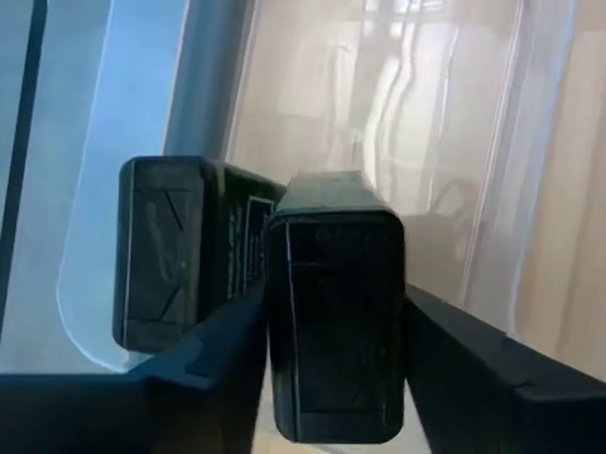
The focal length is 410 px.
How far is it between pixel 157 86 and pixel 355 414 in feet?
0.520

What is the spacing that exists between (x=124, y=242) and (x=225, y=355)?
2.35 inches

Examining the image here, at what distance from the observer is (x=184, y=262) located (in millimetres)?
105

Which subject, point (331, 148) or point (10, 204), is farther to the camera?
point (10, 204)

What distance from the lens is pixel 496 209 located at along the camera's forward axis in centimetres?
16.5

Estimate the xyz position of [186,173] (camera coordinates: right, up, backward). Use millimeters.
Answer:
(-30, 14, -105)

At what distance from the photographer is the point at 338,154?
182 mm

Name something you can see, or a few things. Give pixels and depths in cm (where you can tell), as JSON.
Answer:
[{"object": "dark box", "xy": [337, 303], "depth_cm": 8.6}, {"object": "clear bin", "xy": [432, 165]}]

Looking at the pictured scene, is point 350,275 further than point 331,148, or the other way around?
point 331,148

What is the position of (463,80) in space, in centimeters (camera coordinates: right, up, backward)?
(6.5, 6.0, -17.0)

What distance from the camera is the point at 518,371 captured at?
2.45 inches

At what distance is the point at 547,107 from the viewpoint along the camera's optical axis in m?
0.162

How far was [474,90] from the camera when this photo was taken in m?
0.169

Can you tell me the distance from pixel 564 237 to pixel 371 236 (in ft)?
0.375

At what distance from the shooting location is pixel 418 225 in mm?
173

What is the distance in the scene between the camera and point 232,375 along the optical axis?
64 mm

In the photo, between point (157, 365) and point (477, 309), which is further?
point (477, 309)

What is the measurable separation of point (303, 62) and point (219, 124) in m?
0.049
